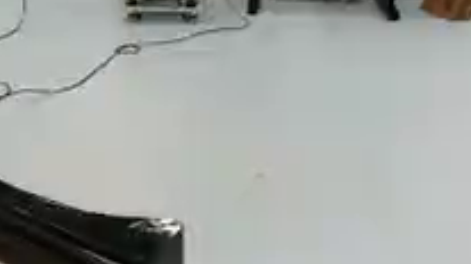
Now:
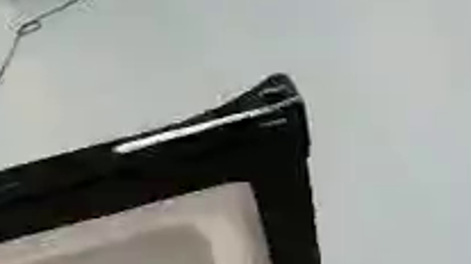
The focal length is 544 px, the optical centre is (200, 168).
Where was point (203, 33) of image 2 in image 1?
[276, 107]
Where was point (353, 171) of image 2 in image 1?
out of view
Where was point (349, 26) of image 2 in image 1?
[410, 148]
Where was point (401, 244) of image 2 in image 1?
out of view
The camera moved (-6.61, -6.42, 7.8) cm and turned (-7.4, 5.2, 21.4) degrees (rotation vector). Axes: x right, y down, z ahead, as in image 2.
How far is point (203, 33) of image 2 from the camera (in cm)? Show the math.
In image 1: (276, 107)
Lens distortion: small
Corrected for the turn = (276, 107) rotated by (7.4, -5.2, -21.4) degrees = (187, 22)
Disparity in x = 187 - 203 = -16 px
Pixels from centre = 187 - 200 = -13 px
Depth = (focal length × move right - pixels from centre × move ahead) / disparity = (544 × (-6.61) - (-13) × 7.8) / (-16) = (-3595.84 - (-101.4)) / (-16) = -3494.44 / (-16) = 218.4 cm
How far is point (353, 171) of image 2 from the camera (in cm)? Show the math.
In image 1: out of view, so can't triangulate
Depth ≈ 138.3 cm
